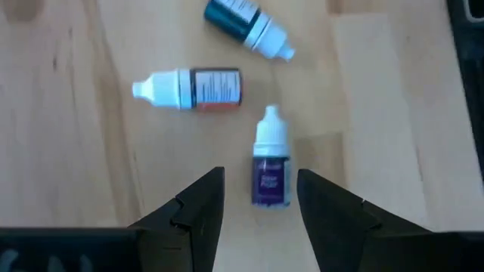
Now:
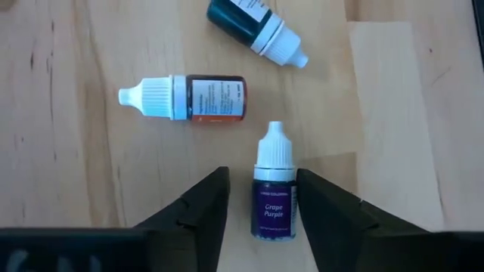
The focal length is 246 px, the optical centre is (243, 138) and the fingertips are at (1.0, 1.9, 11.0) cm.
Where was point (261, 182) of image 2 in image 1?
[259, 158]
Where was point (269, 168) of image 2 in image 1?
[266, 145]
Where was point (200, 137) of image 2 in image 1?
[204, 122]
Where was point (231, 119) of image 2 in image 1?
[230, 105]
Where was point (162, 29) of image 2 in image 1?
[164, 30]
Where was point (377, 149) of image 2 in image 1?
[360, 129]
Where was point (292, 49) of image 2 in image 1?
[279, 44]
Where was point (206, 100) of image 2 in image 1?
[208, 90]
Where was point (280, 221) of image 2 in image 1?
[274, 190]
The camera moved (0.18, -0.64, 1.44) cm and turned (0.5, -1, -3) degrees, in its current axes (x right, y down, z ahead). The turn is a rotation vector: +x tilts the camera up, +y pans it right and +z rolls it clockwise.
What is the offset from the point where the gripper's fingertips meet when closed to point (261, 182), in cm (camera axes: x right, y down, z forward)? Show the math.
Same point in image 1: (259, 158)
Lens distortion: small
Without the rotation = (259, 158) rotated by (-0.5, 1, 3) degrees = (262, 161)
Shift in y = 161 - 182 = -21 px
Pixels from centre = 161 - 138 = 23 px
Depth = (focal length × move down - pixels from centre × move ahead) / shift = (246 × (-0.64) - 23 × 1.44) / (-21) = (-157.44 - 33.12) / (-21) = -190.56 / (-21) = 9.1 cm
Right of the camera = (x - centre x) × depth / focal length = (261 - 243) × 9.1 / 246 = 0.7 cm
Down from the camera = (y - centre y) × depth / focal length = (182 - 138) × 9.1 / 246 = 1.6 cm
From the fingertips = (right, down, depth) - fingertips = (0.7, 1.6, 9.1) - (1.0, 1.9, 11.0) = (-0.3, -0.3, -1.9) cm
Would the fingertips close on that exact spot? yes
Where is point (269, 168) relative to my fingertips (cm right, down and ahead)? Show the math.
Same point in image 1: (266, 145)
Lens distortion: small
Without the rotation = (266, 145) rotated by (-0.5, 1, 3) degrees = (270, 148)
Shift in y = 148 - 168 = -20 px
Pixels from centre = 148 - 138 = 10 px
Depth = (focal length × move down - pixels from centre × move ahead) / shift = (246 × (-0.64) - 10 × 1.44) / (-20) = (-157.44 - 14.4) / (-20) = -171.84 / (-20) = 8.6 cm
Right of the camera = (x - centre x) × depth / focal length = (269 - 243) × 8.6 / 246 = 0.9 cm
Down from the camera = (y - centre y) × depth / focal length = (168 - 138) × 8.6 / 246 = 1.0 cm
From the fingertips = (right, down, depth) - fingertips = (0.9, 1.0, 8.6) - (1.0, 1.9, 11.0) = (-0.1, -0.9, -2.4) cm
Would the fingertips close on that exact spot? maybe
